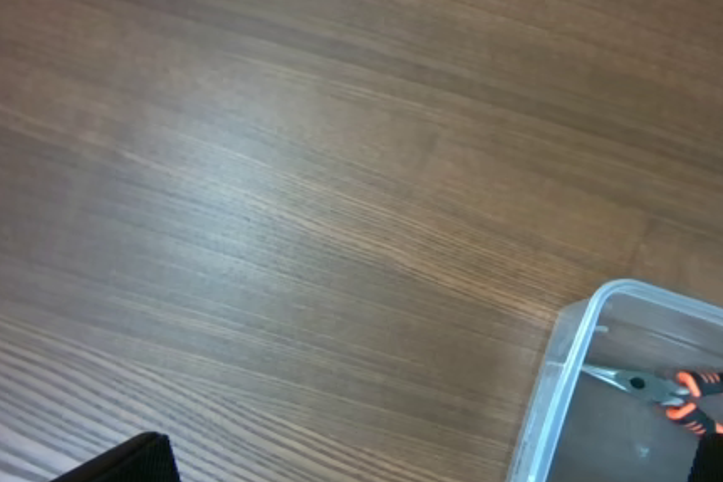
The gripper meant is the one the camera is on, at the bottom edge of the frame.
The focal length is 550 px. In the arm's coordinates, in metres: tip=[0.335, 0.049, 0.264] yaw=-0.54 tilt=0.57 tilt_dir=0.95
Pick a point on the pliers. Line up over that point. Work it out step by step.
Pliers: at (675, 392)
Going straight down, the gripper lands at: (416, 362)
Gap right in the image ≈ 0.180 m
Gap up in the image ≈ -0.020 m
Image right, in the arm's axes = (cos(yaw), sin(yaw)) = (cos(-0.54), sin(-0.54)) = (0.858, -0.514)
Image up, in the arm's axes = (-sin(yaw), cos(yaw)) = (0.514, 0.858)
Move = gap right * image right + gap up * image up = 0.180 * (0.858, -0.514) + (-0.020) * (0.514, 0.858) = (0.144, -0.110) m
Goal = tip + move = (0.335, 0.049) + (0.144, -0.110) = (0.479, -0.061) m
Length of the move = sqrt(0.144^2 + (-0.110)^2) = 0.181 m
Lined up before moving (within 0.02 m)? 0.181 >= 0.02, so no
